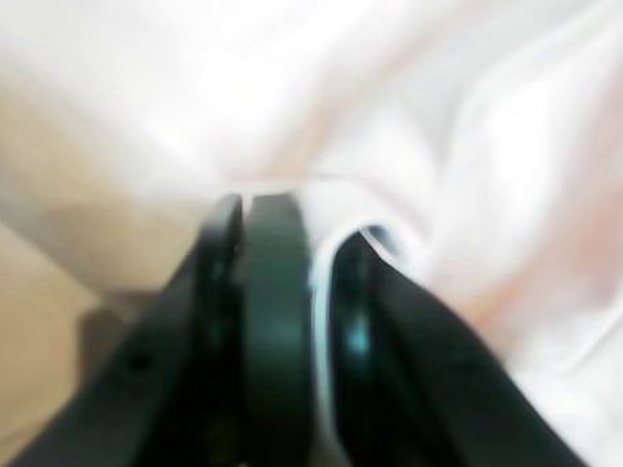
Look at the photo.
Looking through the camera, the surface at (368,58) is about 130 millimetres away.
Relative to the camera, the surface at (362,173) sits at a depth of 124 millimetres.
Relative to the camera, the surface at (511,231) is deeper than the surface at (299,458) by 39 millimetres.
